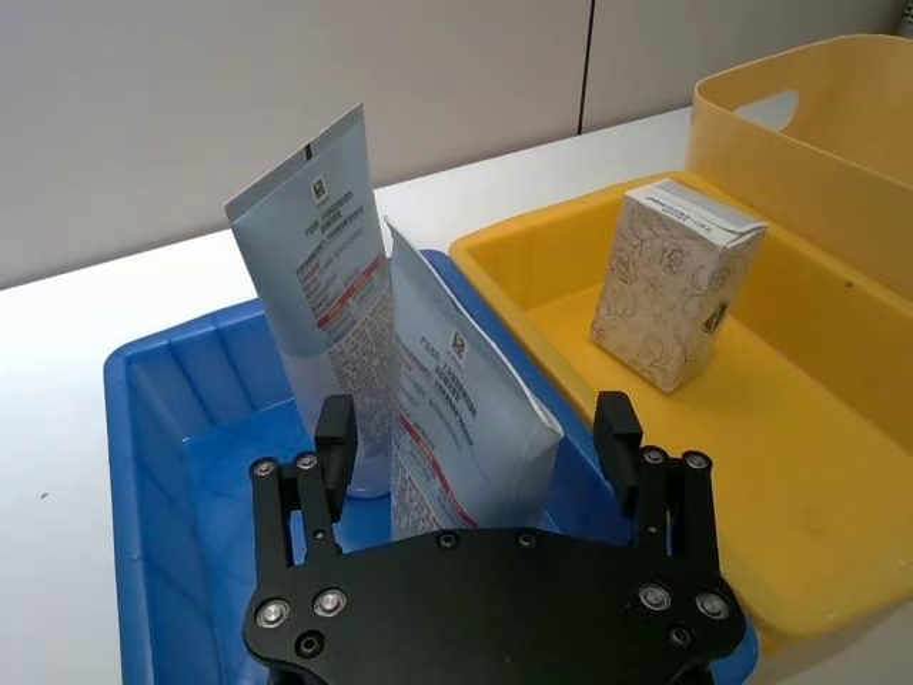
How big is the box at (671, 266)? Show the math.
Real size ≈ 9.9 cm
Edge pixels: (628, 363), (703, 196)
Apparent size = sqrt((703 - 628)^2 + (363 - 196)^2) = 183 px
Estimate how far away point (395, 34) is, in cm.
42.0
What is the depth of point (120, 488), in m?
0.207
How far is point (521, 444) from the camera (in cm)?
10.5
